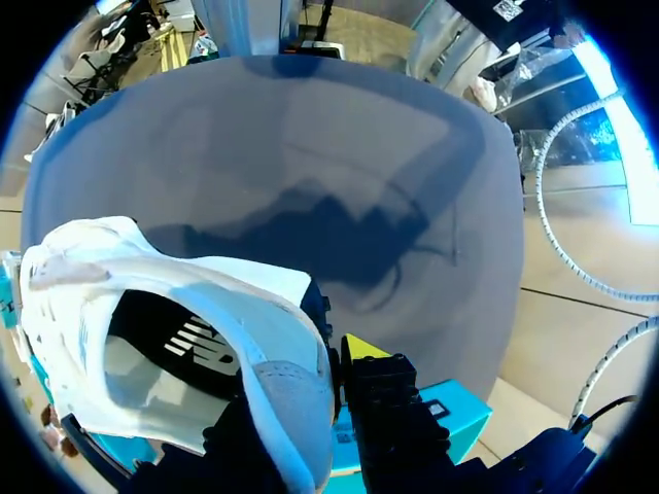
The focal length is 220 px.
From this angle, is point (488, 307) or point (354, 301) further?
point (488, 307)

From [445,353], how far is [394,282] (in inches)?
8.13

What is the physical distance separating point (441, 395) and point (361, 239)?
1.150 ft

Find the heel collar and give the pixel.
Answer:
(286, 395)

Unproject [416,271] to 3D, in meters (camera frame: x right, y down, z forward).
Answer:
(0.143, 0.031, 0.332)

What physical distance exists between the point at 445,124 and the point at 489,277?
0.33 m

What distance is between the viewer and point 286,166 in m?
0.29

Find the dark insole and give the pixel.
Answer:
(170, 345)

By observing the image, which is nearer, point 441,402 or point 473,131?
point 441,402

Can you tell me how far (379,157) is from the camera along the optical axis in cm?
31.1

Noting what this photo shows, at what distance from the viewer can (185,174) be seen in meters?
0.26

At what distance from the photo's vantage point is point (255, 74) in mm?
264

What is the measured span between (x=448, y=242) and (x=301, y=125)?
0.31 m

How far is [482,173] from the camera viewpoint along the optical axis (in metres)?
0.36

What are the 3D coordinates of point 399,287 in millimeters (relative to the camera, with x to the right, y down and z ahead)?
(112, 56, 327)

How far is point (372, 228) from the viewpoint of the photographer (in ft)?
1.03

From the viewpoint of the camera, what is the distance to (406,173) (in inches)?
12.61

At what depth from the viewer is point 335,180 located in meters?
0.30
